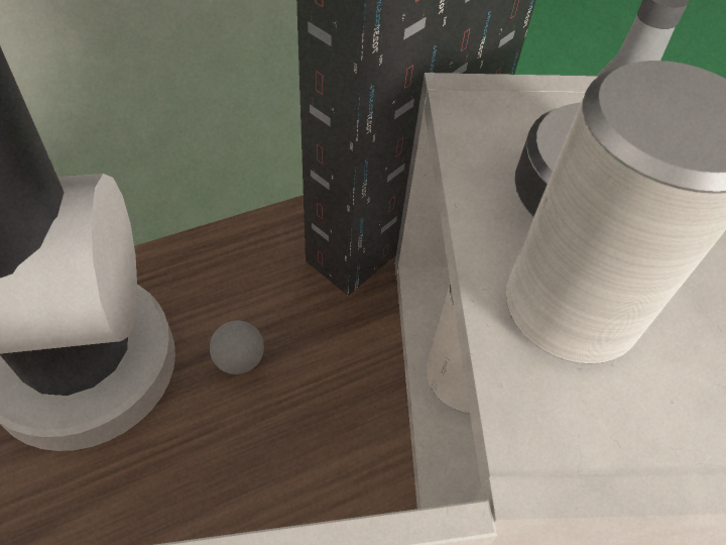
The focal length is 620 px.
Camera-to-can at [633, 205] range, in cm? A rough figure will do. 21
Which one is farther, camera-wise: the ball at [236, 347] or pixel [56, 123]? pixel [56, 123]
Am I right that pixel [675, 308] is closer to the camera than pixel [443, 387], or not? yes
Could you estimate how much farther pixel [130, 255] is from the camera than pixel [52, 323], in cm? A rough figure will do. 8
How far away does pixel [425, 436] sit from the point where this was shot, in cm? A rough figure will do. 47
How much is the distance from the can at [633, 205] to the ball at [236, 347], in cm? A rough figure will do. 34
